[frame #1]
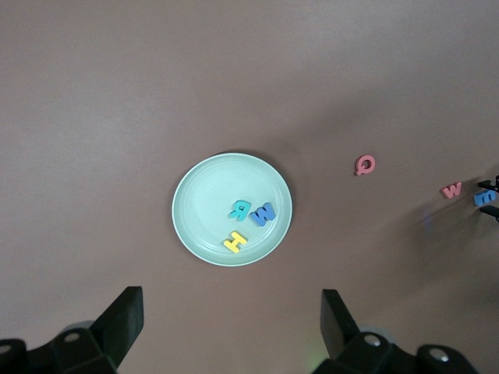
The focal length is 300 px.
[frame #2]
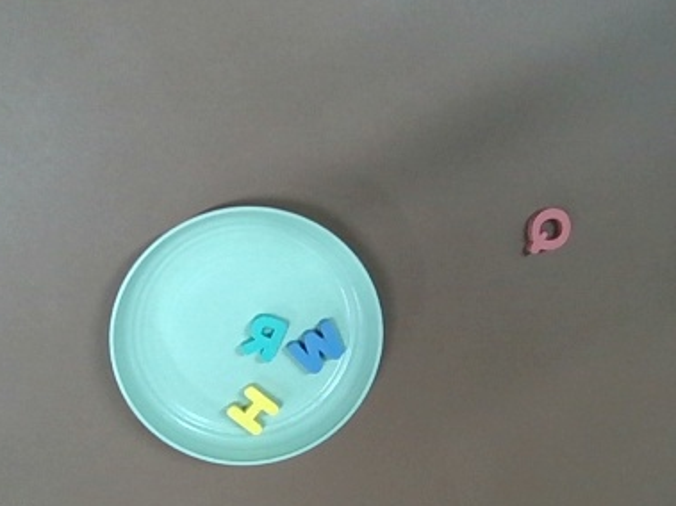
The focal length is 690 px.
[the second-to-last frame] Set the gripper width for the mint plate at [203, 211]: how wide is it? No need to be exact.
200 millimetres or so.
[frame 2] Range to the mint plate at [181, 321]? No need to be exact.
About 517 millimetres.
